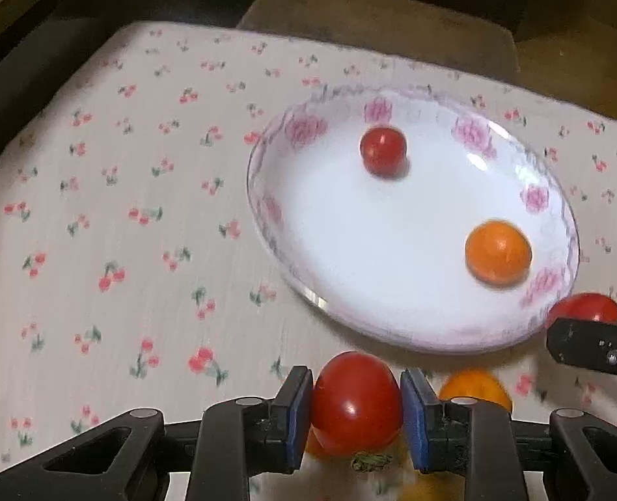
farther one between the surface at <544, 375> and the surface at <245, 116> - The surface at <245, 116>
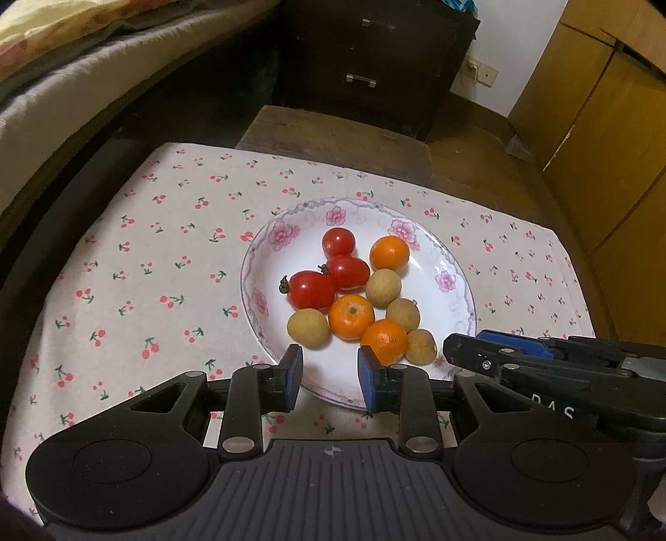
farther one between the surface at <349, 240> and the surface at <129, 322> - The surface at <349, 240>
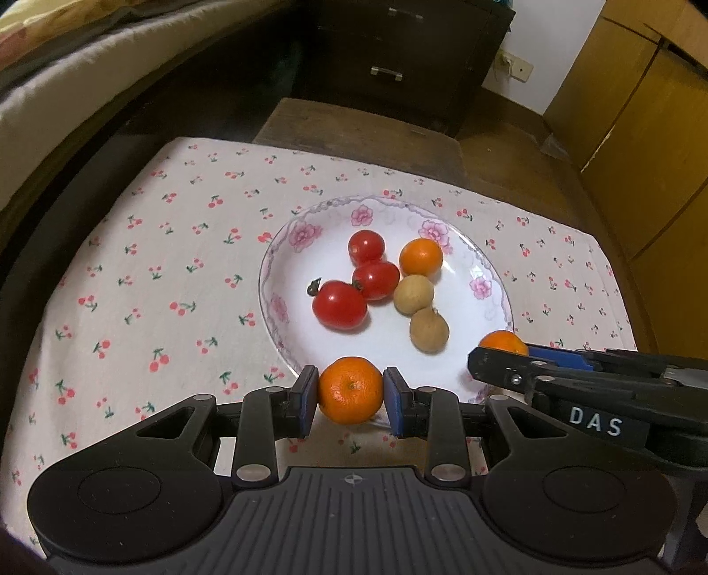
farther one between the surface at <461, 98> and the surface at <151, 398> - The surface at <461, 98>
